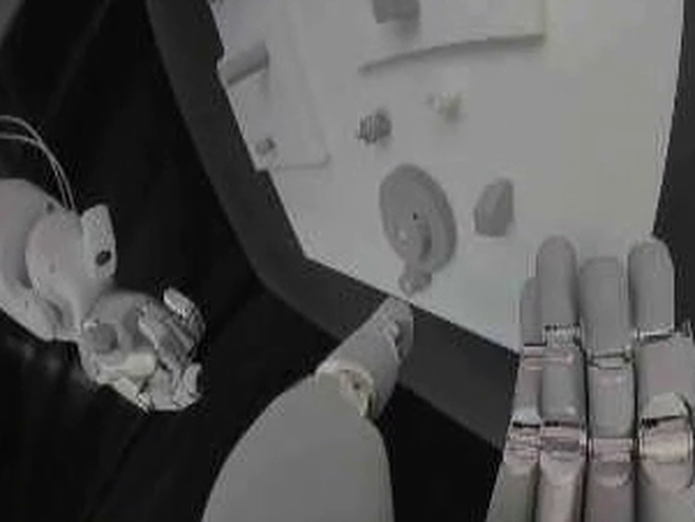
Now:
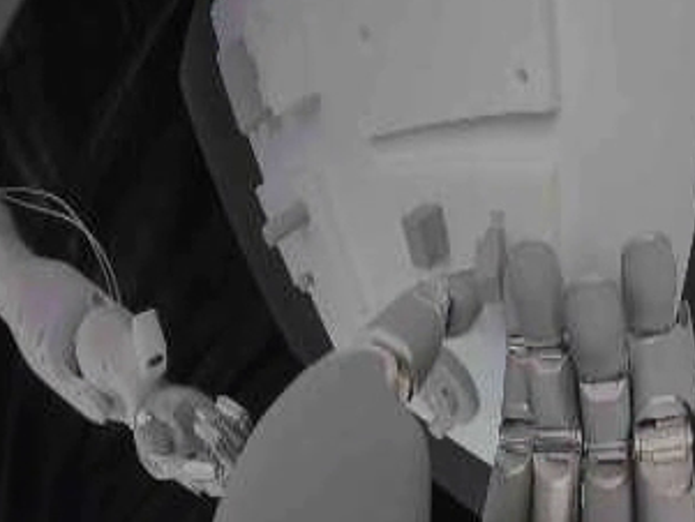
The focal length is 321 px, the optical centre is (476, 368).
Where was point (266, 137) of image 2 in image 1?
out of view
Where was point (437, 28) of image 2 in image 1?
out of view
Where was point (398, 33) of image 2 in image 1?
out of view
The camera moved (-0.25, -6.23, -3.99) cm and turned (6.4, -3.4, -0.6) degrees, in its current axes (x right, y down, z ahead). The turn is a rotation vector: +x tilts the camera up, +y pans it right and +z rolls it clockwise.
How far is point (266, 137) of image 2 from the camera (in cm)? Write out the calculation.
Same point in image 1: out of view, so can't triangulate
Depth ~ 22.2 cm
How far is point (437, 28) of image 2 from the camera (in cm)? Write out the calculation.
Same point in image 1: out of view, so can't triangulate
Depth ~ 9.6 cm
